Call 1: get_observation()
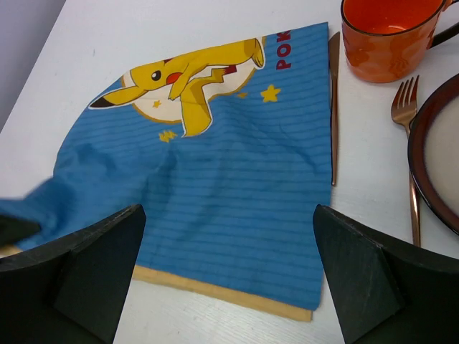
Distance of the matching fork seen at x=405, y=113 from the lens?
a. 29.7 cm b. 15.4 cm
a
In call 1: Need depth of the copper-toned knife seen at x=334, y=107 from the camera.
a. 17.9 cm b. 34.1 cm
b
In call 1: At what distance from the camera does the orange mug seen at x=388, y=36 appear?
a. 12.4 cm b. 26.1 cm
b
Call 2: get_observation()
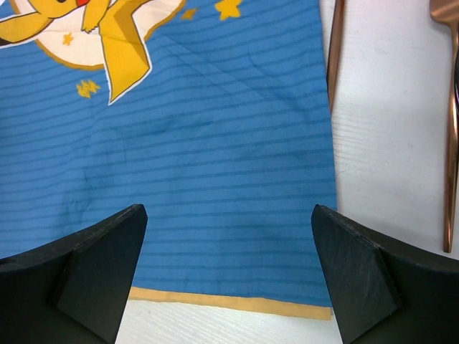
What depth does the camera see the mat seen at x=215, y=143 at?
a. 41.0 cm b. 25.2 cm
b
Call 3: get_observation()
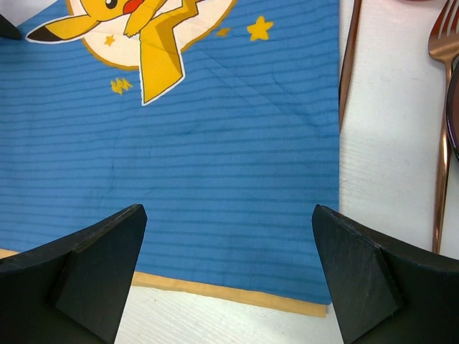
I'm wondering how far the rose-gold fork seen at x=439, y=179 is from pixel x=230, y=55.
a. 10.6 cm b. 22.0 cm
b
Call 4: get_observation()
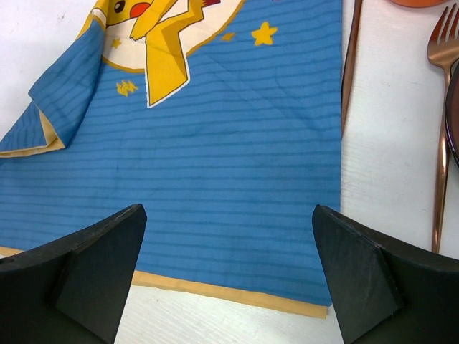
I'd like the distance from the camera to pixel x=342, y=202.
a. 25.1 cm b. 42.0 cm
a
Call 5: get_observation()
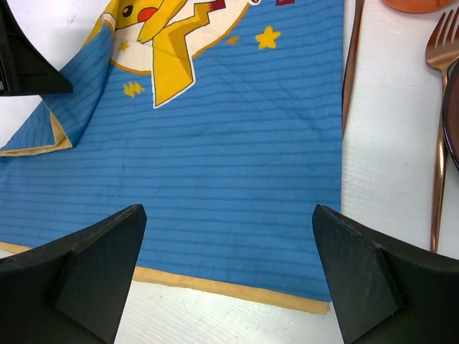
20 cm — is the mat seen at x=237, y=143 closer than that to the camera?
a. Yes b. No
b
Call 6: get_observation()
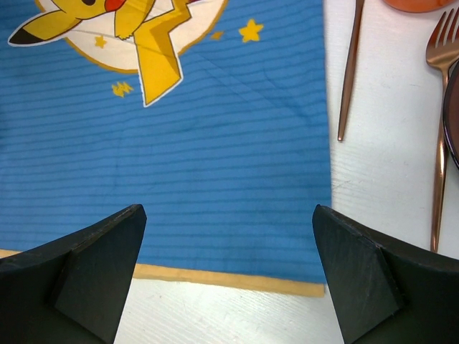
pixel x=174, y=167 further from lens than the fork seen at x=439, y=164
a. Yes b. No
a
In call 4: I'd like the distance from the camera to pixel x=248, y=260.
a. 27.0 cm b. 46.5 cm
a
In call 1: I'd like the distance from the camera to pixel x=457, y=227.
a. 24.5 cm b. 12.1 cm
a
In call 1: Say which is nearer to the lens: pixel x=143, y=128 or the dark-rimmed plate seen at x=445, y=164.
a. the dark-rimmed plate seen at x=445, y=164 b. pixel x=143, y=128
a
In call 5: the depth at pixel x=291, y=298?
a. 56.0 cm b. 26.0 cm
b
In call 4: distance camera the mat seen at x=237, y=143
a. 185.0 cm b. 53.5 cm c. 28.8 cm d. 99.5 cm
c
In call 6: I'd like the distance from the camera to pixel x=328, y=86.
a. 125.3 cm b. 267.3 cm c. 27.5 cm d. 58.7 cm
c
